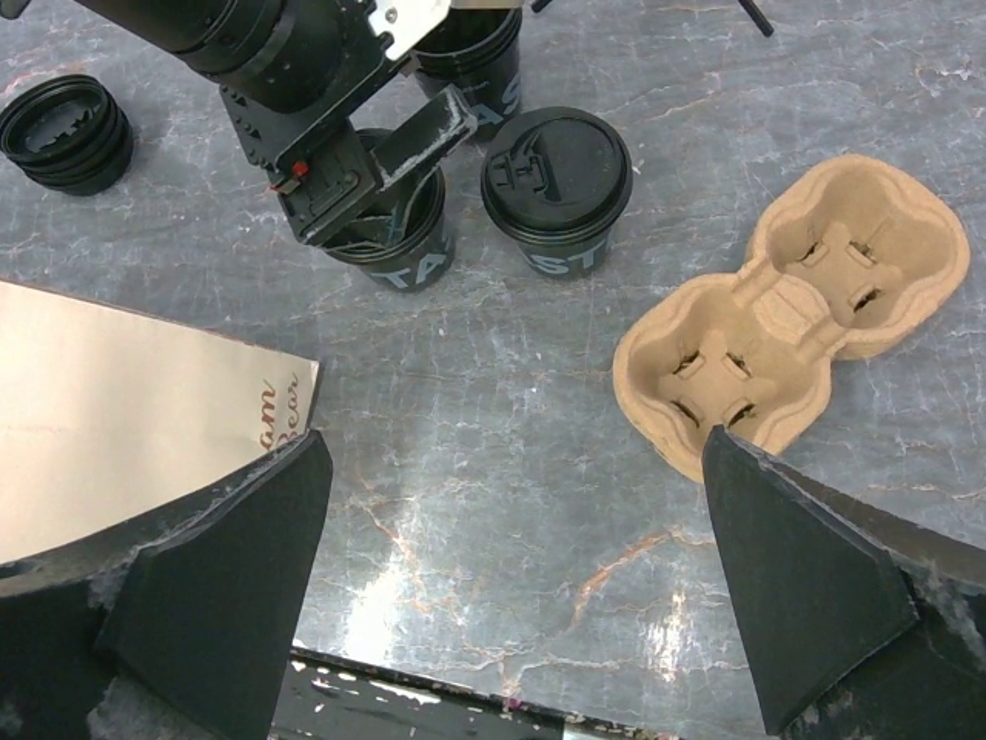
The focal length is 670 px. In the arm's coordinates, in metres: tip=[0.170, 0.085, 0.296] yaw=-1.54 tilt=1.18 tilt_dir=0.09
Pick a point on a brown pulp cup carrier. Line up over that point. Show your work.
Brown pulp cup carrier: at (858, 247)
Spot straight below the gripper: (586, 528)
Gap right in the picture ≈ 0.178 m
Gap up in the picture ≈ 0.170 m
Picture right, in the arm's axes = (cos(yaw), sin(yaw)) = (cos(-1.54), sin(-1.54)) = (0.031, -1.000)
Picture up, in the arm's axes = (-sin(yaw), cos(yaw)) = (1.000, 0.031)
Move = gap right × picture right + gap up × picture up = 0.178 × (0.031, -1.000) + 0.170 × (1.000, 0.031) = (0.176, -0.173) m
Target = tip + move = (0.170, 0.085) + (0.176, -0.173) = (0.346, -0.088) m
Length of the move = √(0.176² + (-0.173)²) = 0.247 m
Already lined up (within 0.02 m)? 0.247 ≥ 0.02, so no
